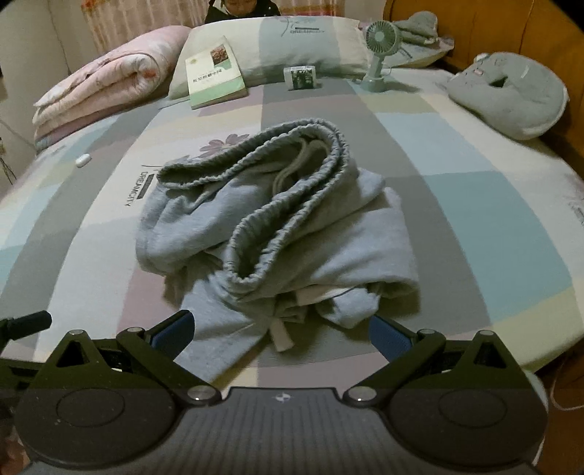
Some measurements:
how far away is the spot at x=344, y=262 from the camera in this shot
A rough figure will do. Tell me briefly.
211mm or so.
how far away is the spot at x=465, y=252 from the camera in this shot
A rough figure will do. Tell me briefly.
269mm or so.
how far away is the spot at x=211, y=182 from the camera in this shot
A rough figure will do. Tell me briefly.
237mm or so.
